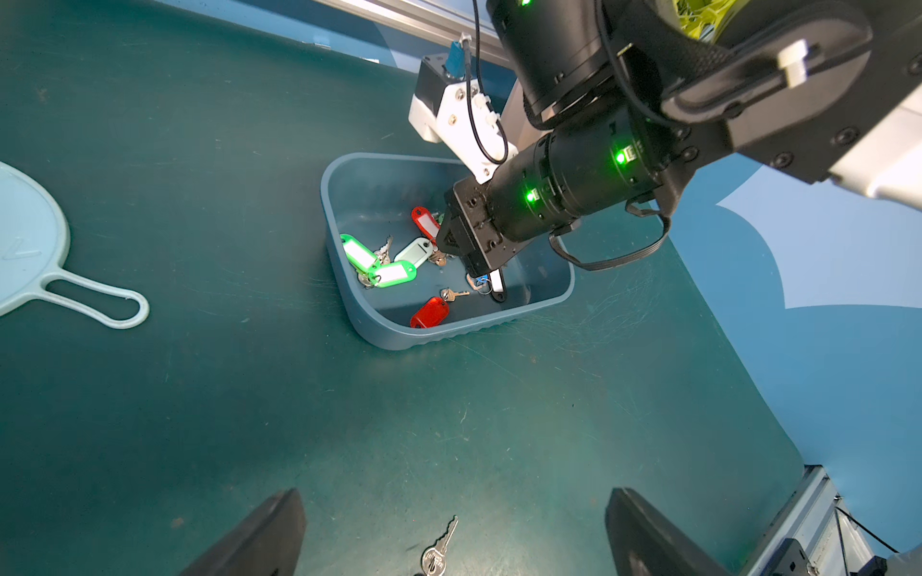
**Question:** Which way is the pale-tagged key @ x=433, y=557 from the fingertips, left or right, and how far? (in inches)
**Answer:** Roughly 0.6 in left for the pale-tagged key @ x=433, y=557.

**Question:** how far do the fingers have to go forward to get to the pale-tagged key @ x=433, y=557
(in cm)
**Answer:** Roughly 7.1 cm ahead of the tips.

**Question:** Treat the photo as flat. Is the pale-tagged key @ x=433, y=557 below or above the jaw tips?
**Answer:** In the photo, the pale-tagged key @ x=433, y=557 is below the jaw tips.

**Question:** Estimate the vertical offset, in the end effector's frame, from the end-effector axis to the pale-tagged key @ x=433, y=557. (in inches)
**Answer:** The gripper's vertical error to the pale-tagged key @ x=433, y=557, expressed in its own frame, is 6.7 in down.

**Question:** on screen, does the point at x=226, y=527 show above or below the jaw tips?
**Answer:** The point at x=226, y=527 appears below the jaw tips in the photo.

